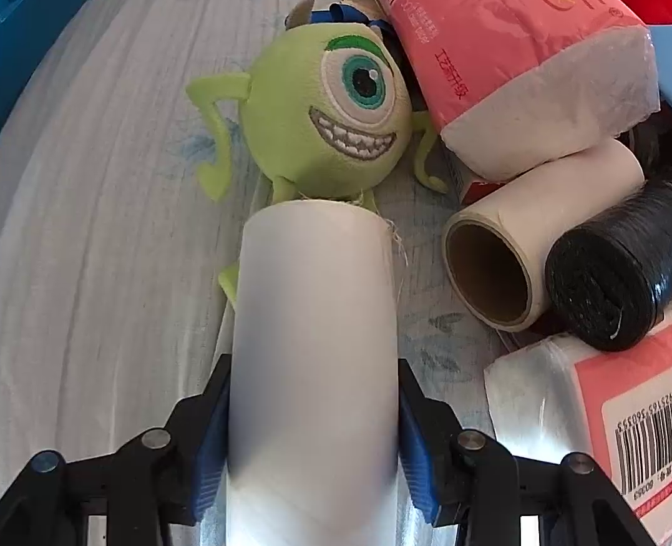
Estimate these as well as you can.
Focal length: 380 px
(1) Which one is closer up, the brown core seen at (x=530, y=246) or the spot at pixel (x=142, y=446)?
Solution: spot at pixel (x=142, y=446)
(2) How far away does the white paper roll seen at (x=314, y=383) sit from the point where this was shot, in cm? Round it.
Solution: 9
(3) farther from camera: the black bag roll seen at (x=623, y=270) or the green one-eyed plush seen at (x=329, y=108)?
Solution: green one-eyed plush
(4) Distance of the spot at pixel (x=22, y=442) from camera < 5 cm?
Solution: No
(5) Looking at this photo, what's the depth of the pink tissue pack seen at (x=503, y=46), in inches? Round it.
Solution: 4
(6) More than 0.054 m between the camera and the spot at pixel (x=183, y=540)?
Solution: Yes
